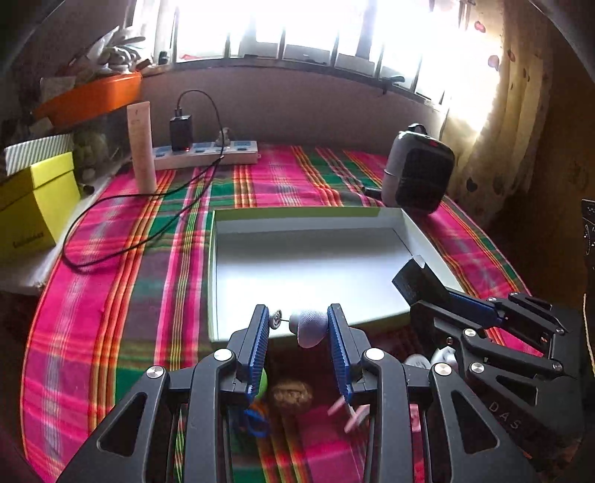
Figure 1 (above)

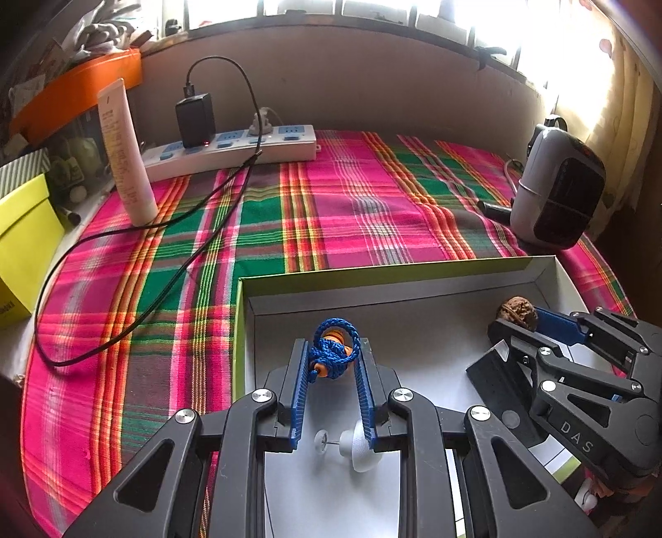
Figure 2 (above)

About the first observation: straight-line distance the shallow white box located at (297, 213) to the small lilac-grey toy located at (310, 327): 169 mm
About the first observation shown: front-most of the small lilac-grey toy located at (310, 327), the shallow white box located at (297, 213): the small lilac-grey toy
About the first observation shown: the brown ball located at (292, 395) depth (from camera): 125 mm
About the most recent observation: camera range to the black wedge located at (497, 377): 107 mm
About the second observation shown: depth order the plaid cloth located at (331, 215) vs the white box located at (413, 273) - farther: the plaid cloth
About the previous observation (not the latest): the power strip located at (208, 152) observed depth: 372 mm
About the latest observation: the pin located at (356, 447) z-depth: 85 mm
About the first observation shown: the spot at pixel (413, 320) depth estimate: 136 mm
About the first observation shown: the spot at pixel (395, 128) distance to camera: 585 mm
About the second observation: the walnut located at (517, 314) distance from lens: 131 mm
